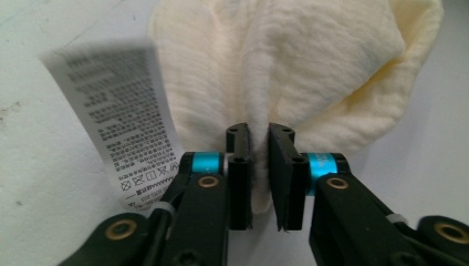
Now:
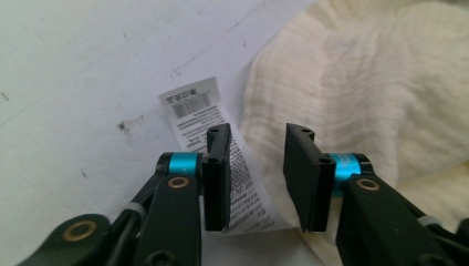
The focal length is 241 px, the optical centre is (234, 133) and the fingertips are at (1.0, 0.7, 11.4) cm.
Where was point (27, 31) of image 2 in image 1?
out of view
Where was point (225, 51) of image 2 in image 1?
[112, 26]
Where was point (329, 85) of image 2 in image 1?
[227, 48]
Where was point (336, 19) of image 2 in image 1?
out of view
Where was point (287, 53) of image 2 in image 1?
[184, 11]
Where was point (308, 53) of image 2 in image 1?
[204, 13]
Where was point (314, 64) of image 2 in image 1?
[210, 25]
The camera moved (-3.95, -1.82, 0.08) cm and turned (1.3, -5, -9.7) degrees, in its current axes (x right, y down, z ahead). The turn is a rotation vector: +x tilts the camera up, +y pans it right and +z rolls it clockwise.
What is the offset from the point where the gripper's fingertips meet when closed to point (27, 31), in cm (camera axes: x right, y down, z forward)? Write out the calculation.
In image 1: out of view, so can't triangulate
Estimated depth ≈ 13.0 cm
Right of the camera = (x − centre x) × depth ÷ focal length = (27 − 234) × 13.0 ÷ 241 = -11.2 cm
Down from the camera = (y − centre y) × depth ÷ focal length = (31 − 133) × 13.0 ÷ 241 = -5.5 cm
Offset = (right, down, depth) − fingertips = (-11.2, -5.5, 13.0) − (1.0, 0.7, 11.4) = (-12.2, -6.2, 1.6) cm
Between the fingers? no
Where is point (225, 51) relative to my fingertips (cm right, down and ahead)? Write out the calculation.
In image 1: (112, 26)
Lens distortion: small
With the camera's turn undone = (112, 26) rotated by (-1.3, 5, 9.7) degrees = (156, 20)
Disparity in x = 156 − 225 = -69 px
Pixels from centre = 156 − 234 = -78 px
Depth = (focal length × move right − pixels from centre × move ahead) ÷ disparity = (241 × (-3.95) − (-78) × 0.08) ÷ (-69) = (-951.95 − (-6.24)) ÷ (-69) = -945.71 ÷ (-69) = 13.7 cm
Right of the camera = (x − centre x) × depth ÷ focal length = (225 − 234) × 13.7 ÷ 241 = -0.5 cm
Down from the camera = (y − centre y) × depth ÷ focal length = (51 − 133) × 13.7 ÷ 241 = -4.7 cm
Offset = (right, down, depth) − fingertips = (-0.5, -4.7, 13.7) − (1.0, 0.7, 11.4) = (-1.5, -5.4, 2.3) cm
Between the fingers? no
